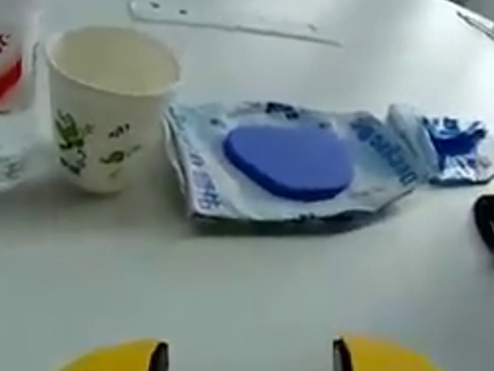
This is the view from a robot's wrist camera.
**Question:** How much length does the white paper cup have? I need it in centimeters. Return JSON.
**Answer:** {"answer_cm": 9.6}

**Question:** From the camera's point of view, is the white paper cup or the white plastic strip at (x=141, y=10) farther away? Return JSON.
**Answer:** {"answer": "white plastic strip"}

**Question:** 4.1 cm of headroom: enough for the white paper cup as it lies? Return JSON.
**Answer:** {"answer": false}

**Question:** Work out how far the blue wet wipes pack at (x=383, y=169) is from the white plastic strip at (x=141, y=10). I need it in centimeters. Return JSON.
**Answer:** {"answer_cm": 30.0}

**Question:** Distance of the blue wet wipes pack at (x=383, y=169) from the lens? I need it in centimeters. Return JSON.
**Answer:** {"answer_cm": 34.1}

